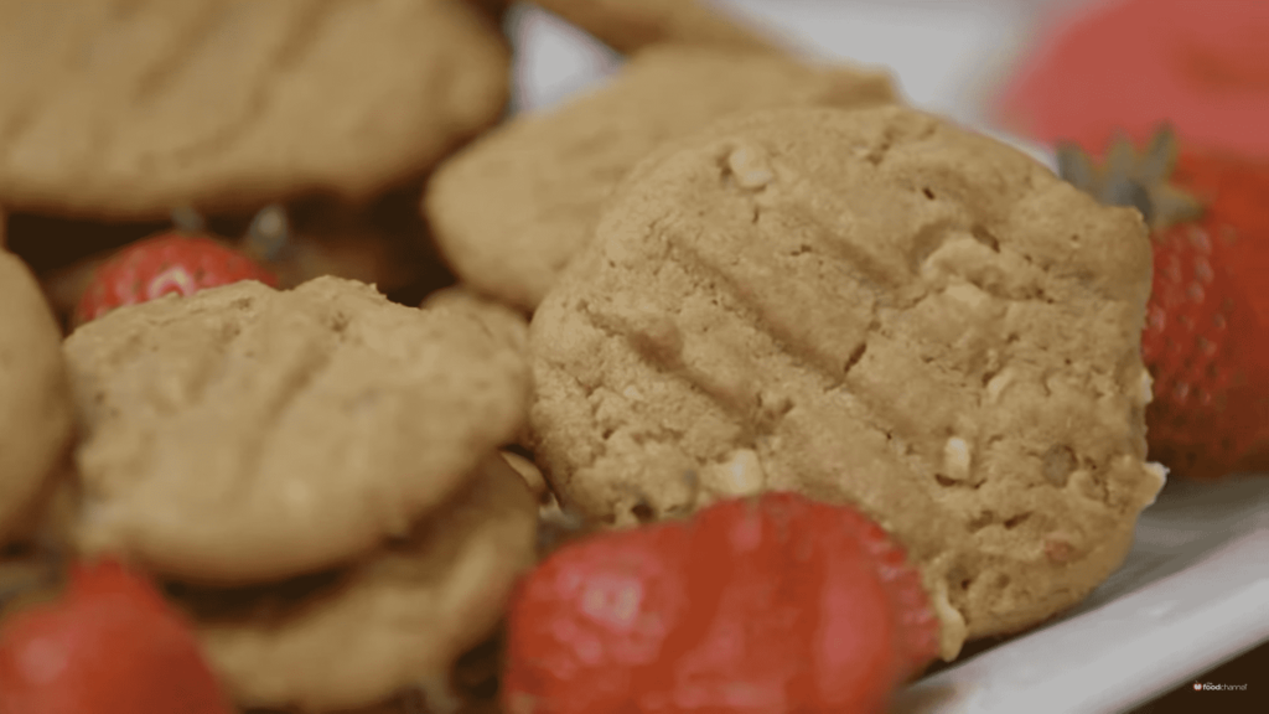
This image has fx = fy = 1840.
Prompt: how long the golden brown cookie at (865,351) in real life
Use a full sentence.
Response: At full length, the golden brown cookie at (865,351) measures close to 0.064 m.

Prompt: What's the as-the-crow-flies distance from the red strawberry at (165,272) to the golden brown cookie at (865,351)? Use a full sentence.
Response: The real-world distance between the red strawberry at (165,272) and the golden brown cookie at (865,351) is approximately 0.086 m.

